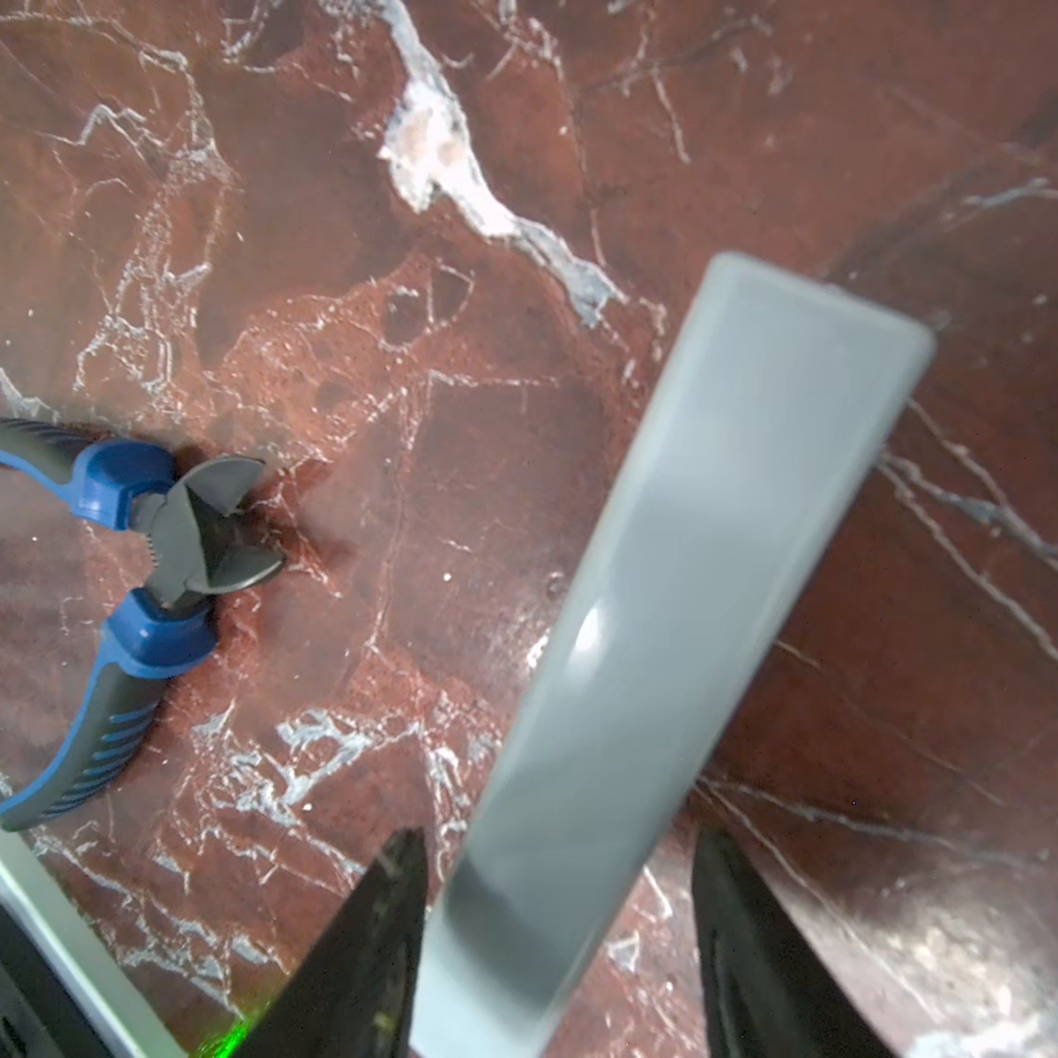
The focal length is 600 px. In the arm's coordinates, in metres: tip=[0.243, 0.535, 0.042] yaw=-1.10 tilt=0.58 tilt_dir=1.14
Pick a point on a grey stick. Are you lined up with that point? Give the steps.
Grey stick: pixel (730, 513)
Going straight down, the gripper lands at: (559, 861)
Error right in the picture: about 0.026 m
Error up in the picture: about 0.052 m
Picture right, in the arm's axes = (cos(yaw), sin(yaw)) = (cos(-1.10), sin(-1.10)) = (0.454, -0.891)
Picture up, in the arm's axes = (-sin(yaw), cos(yaw)) = (0.891, 0.454)
Move = error right * picture right + error up * picture up = 0.026 * (0.454, -0.891) + 0.052 * (0.891, 0.454) = (0.058, 0.000) m
Goal = tip + move = (0.243, 0.535) + (0.058, 0.000) = (0.301, 0.535) m
Length of the move = sqrt(0.058^2 + 0.000^2) = 0.058 m
Lined up (within 0.02 m)? 0.058 >= 0.02, so no
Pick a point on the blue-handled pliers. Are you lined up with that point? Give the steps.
Blue-handled pliers: pixel (182, 551)
Going straight down, the gripper lands at: (559, 861)
Error right in the picture: about -0.103 m
Error up in the picture: about 0.043 m
Picture right, in the arm's axes = (cos(yaw), sin(yaw)) = (cos(-1.10), sin(-1.10)) = (0.454, -0.891)
Picture up, in the arm's axes = (-sin(yaw), cos(yaw)) = (0.891, 0.454)
Move = error right * picture right + error up * picture up = -0.103 * (0.454, -0.891) + 0.043 * (0.891, 0.454) = (-0.008, 0.111) m
Goal = tip + move = (0.243, 0.535) + (-0.008, 0.111) = (0.235, 0.646) m
Length of the move = sqrt((-0.008)^2 + 0.111^2) = 0.111 m
Lined up (within 0.02 m)? 0.111 >= 0.02, so no
